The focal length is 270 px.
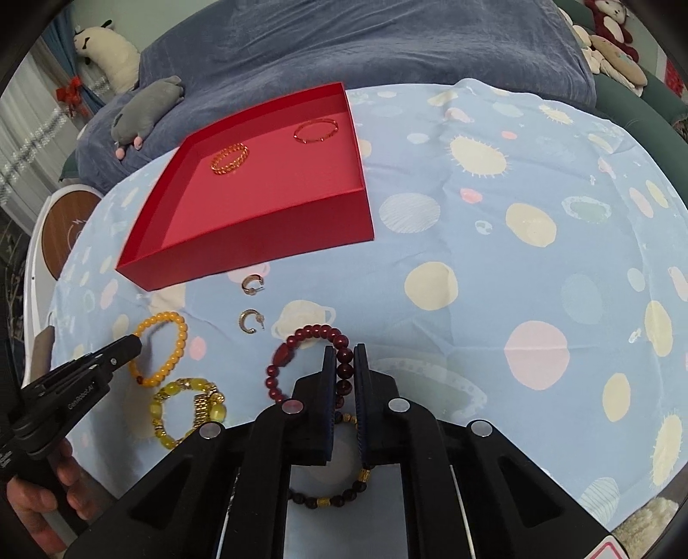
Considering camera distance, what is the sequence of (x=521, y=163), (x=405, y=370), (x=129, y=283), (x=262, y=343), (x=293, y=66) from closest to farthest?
(x=405, y=370) < (x=262, y=343) < (x=521, y=163) < (x=129, y=283) < (x=293, y=66)

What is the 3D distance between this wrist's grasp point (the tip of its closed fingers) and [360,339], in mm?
33

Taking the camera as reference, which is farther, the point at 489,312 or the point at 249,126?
the point at 249,126

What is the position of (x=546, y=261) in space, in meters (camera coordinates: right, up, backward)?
(0.148, 0.021, -0.154)

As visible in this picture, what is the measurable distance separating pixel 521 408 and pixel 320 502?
0.13 meters

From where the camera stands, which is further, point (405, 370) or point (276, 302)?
point (276, 302)

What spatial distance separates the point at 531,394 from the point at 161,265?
291 millimetres

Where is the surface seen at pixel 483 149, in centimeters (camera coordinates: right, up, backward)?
(14.2, 14.4, -22.0)

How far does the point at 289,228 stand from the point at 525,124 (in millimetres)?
325

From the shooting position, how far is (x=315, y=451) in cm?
6.7

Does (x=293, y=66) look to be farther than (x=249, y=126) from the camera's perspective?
Yes

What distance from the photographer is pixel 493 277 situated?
6.27 inches

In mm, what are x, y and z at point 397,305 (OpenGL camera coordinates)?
(32, -10, -165)

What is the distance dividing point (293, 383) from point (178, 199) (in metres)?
0.29

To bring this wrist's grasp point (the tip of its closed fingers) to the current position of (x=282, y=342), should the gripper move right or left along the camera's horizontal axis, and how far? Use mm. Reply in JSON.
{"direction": "left", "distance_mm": 43}

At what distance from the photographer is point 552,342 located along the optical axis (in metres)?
0.13

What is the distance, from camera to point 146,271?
7.67 inches

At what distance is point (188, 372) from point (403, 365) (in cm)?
16.0

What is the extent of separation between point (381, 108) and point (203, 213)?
265 millimetres

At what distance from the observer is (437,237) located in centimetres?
18.2

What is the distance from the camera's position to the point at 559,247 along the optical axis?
15.6cm

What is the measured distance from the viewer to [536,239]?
164 millimetres

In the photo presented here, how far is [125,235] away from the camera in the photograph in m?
0.31

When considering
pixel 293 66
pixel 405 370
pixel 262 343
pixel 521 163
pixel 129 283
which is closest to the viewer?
pixel 405 370

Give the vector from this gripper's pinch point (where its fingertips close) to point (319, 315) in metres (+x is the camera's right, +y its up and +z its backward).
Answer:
(-0.018, 0.020, -0.045)

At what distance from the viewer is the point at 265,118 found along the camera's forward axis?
301 millimetres

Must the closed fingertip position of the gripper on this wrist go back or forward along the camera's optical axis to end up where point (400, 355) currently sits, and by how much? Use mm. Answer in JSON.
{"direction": "forward", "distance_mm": 21}
